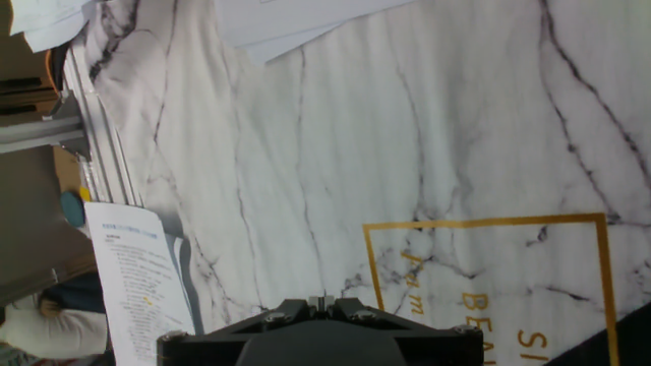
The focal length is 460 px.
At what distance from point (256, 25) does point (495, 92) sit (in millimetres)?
203

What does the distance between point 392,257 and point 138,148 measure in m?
0.35

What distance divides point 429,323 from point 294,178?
0.17 metres

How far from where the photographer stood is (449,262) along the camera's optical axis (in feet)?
1.11

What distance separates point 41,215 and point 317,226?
176.1 centimetres

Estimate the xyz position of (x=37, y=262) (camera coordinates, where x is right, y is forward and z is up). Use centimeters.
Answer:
(-114.4, 181.1, -33.0)

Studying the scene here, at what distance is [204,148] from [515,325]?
32.9 cm

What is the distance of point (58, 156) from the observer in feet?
5.68

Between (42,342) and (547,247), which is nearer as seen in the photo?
(547,247)

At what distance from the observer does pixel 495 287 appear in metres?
0.32

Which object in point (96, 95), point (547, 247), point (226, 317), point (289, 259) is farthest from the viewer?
point (96, 95)

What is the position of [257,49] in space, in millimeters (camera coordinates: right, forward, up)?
(-60, 393, 110)

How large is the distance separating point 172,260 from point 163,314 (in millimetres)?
113

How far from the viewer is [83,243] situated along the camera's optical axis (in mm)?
1935

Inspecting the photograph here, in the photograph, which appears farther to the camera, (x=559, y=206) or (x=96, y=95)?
(x=96, y=95)

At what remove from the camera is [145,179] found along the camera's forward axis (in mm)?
560

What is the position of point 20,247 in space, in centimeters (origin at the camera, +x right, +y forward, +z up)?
(-116.6, 174.8, -26.1)

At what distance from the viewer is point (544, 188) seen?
0.28 m

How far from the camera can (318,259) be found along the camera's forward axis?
42.1 cm

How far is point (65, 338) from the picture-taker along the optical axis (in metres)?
2.08

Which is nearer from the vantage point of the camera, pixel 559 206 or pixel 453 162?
pixel 559 206

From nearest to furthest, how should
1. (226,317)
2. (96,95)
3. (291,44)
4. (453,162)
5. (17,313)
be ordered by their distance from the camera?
(453,162), (291,44), (226,317), (96,95), (17,313)

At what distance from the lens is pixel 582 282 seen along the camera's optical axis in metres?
0.28
